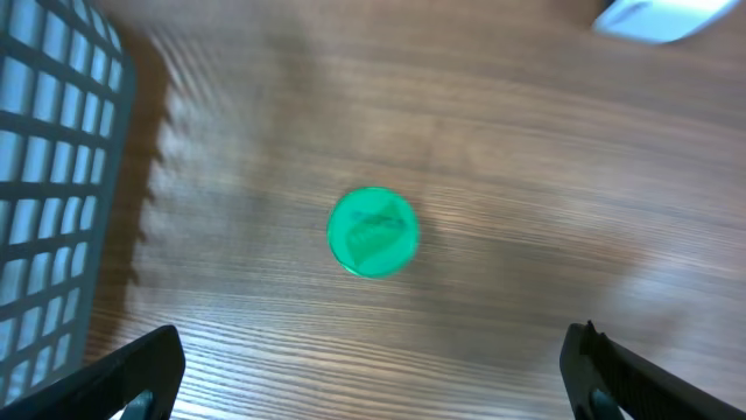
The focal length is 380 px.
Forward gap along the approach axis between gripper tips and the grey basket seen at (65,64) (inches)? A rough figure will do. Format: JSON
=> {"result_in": 7}
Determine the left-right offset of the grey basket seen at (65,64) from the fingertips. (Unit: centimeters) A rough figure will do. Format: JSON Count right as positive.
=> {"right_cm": -19}
